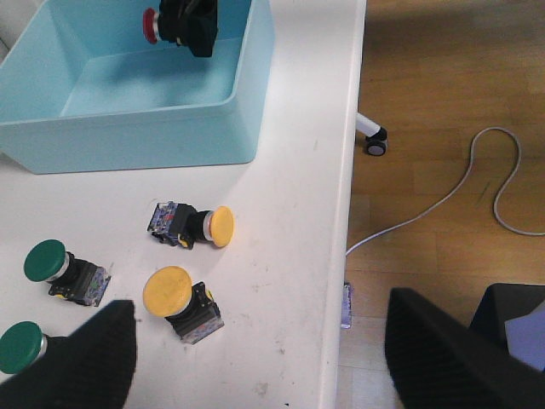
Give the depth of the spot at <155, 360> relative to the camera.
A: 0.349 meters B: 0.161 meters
A

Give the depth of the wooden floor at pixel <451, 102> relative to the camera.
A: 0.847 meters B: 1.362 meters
B

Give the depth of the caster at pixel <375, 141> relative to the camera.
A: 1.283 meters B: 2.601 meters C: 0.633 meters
A

